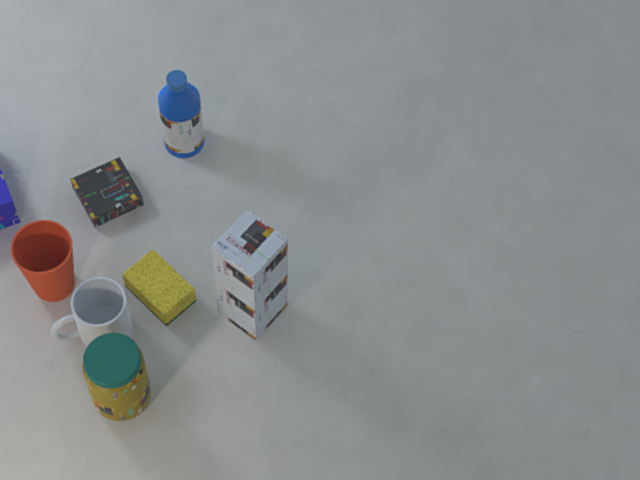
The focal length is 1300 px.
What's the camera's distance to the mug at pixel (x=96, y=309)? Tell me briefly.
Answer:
Maybe 188 cm.
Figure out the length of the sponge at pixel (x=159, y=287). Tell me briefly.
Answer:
10 cm or so.
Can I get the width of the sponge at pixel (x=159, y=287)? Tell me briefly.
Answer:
The sponge at pixel (x=159, y=287): about 7 cm.
